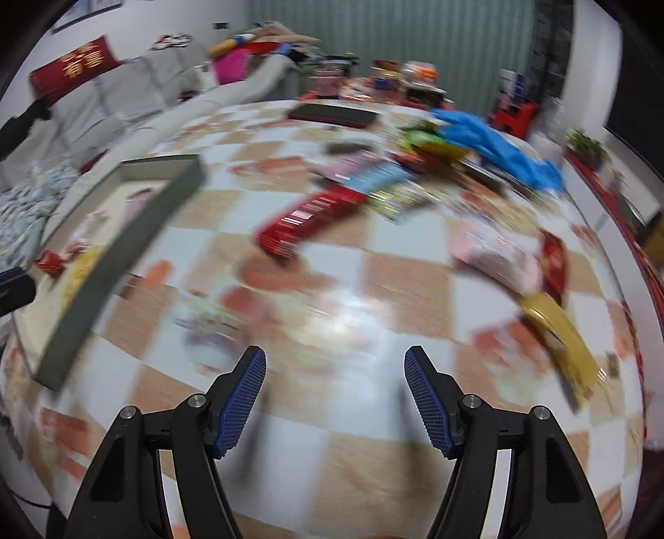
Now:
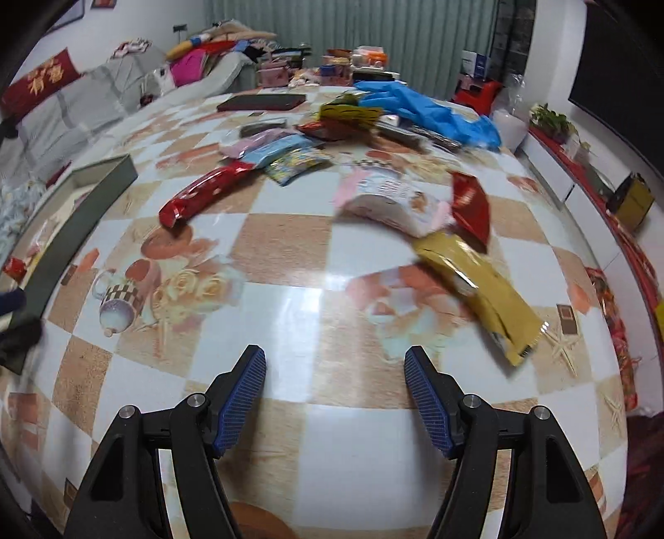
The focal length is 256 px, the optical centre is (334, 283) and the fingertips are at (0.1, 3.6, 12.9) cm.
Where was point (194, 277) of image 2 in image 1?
[318, 318]
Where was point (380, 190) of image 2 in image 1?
[495, 247]
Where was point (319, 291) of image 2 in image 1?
[448, 340]
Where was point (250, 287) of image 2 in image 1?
[386, 335]
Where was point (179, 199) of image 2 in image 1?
[288, 223]
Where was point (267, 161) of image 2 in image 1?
[370, 191]
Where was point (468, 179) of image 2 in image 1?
[557, 241]
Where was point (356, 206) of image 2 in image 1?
[473, 259]
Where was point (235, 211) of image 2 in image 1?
[349, 245]
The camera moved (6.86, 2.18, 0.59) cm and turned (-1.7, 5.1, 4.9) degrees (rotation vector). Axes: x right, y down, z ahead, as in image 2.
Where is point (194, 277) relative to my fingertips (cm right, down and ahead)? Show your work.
Match in image 1: (318, 318)
Lens distortion: too large to triangulate
Depth ≈ 14.7 cm
Right of the camera ≈ -9.1 cm
Down from the camera ≈ -0.4 cm
Offset = (right, down, depth) − fingertips = (-9.1, -0.4, 14.7) − (0.1, 3.6, 12.9) = (-9.2, -4.0, 1.8) cm
Would the fingertips close on that exact spot? no
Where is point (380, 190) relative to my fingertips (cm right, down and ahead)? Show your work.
Match in image 1: (495, 247)
Lens distortion: too large to triangulate
Depth ≈ 16.9 cm
Right of the camera ≈ 3.2 cm
Down from the camera ≈ -6.6 cm
Offset = (right, down, depth) − fingertips = (3.2, -6.6, 16.9) − (0.1, 3.6, 12.9) = (3.1, -10.2, 4.0) cm
Would the fingertips close on that exact spot? no
